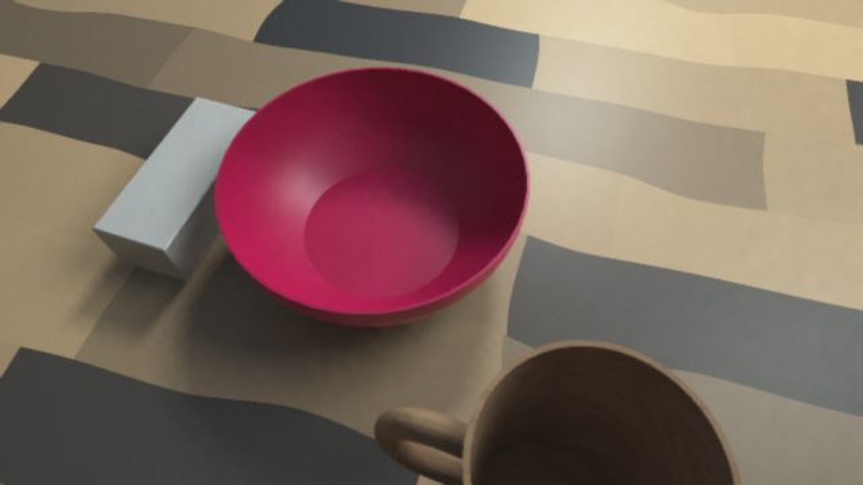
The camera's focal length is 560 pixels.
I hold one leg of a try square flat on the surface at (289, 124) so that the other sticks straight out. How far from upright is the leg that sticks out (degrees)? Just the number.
71
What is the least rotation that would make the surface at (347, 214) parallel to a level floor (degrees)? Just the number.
0
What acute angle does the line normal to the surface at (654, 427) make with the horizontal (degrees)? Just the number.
4
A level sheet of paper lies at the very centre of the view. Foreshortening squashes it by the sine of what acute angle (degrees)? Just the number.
58
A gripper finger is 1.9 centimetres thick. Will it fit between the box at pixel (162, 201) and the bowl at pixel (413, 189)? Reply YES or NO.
NO.
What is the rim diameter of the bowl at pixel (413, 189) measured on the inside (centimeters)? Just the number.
14.1
